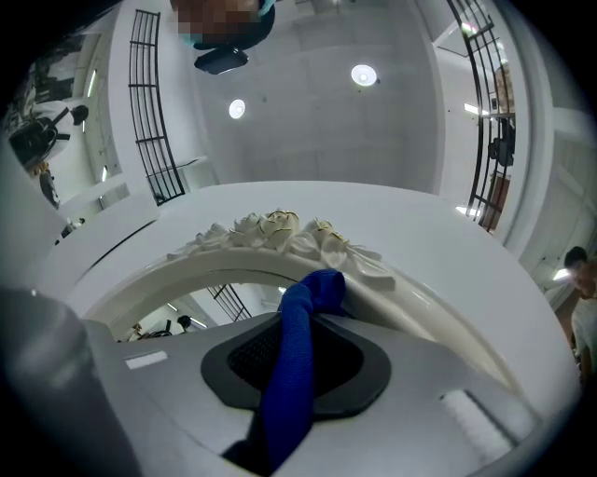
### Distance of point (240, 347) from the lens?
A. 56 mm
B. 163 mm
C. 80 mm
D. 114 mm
A

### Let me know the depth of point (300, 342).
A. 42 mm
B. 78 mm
B

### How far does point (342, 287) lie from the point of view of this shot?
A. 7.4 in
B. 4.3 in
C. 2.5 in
B

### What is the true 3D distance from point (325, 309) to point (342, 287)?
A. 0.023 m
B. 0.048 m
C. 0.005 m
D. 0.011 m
A

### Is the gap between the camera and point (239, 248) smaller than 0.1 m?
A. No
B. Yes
A

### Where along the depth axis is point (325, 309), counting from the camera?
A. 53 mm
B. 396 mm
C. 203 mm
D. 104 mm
D

